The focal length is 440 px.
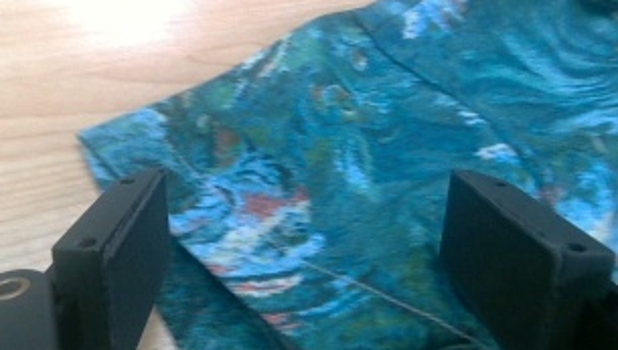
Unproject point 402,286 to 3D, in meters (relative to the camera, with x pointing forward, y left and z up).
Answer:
(0.110, -0.022, -0.027)

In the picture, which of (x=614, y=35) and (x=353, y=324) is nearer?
(x=353, y=324)

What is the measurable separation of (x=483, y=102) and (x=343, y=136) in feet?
0.20

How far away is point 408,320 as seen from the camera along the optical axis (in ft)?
0.35

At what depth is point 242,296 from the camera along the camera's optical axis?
0.10 m

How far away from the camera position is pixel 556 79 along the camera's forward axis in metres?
0.19

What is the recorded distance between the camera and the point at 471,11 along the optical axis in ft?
0.62

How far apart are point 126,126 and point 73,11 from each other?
0.189 ft

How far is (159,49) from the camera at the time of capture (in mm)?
151

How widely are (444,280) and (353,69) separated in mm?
88

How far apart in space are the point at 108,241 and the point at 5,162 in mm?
74

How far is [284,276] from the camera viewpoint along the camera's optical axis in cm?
10.8

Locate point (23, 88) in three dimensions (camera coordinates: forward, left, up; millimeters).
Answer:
(129, 89, 27)

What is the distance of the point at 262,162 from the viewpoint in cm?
13.1

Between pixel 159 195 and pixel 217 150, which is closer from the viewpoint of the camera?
pixel 159 195

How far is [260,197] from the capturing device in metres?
0.12

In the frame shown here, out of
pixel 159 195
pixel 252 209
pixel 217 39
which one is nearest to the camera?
pixel 159 195
